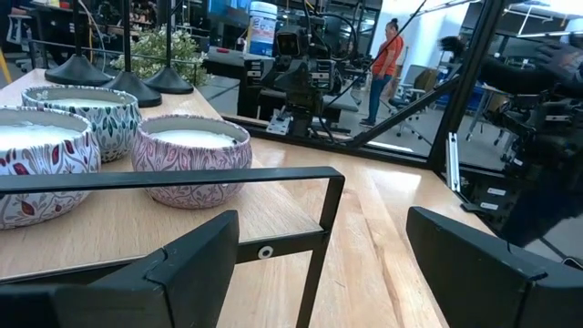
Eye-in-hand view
Along the tool axis, the bowls at (x=190, y=156) sits beyond the tool tip by 0.031 meters.
